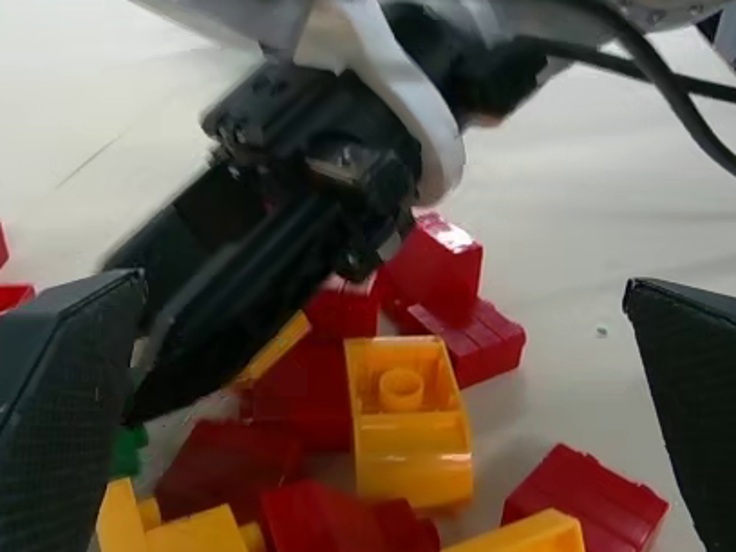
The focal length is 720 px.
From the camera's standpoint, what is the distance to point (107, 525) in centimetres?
14.2

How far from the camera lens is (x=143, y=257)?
0.21 metres

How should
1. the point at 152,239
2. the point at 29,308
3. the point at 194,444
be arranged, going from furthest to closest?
the point at 152,239 → the point at 194,444 → the point at 29,308

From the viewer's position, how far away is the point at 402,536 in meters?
0.16

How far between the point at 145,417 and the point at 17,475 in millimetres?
109

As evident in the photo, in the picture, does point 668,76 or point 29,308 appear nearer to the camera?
point 29,308

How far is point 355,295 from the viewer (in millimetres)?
222

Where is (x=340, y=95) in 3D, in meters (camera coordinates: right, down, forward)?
(-0.007, -0.044, 0.172)

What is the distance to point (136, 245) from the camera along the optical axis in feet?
0.69

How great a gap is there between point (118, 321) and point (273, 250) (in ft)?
0.26

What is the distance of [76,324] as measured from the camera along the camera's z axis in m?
0.08

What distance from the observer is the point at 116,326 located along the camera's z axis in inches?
3.57

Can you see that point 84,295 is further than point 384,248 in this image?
No

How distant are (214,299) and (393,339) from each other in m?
0.06

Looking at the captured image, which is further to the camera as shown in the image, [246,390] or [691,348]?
[246,390]

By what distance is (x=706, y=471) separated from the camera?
0.09m

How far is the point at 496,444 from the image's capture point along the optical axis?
202mm

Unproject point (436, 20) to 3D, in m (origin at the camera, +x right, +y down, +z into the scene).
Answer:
(0.018, -0.066, 0.184)

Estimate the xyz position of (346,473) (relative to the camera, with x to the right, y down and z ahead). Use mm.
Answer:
(-6, 52, 190)

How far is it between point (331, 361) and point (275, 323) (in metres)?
0.04

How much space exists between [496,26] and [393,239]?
0.06 m

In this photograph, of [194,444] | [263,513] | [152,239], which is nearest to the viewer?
[263,513]

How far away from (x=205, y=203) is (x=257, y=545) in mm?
100
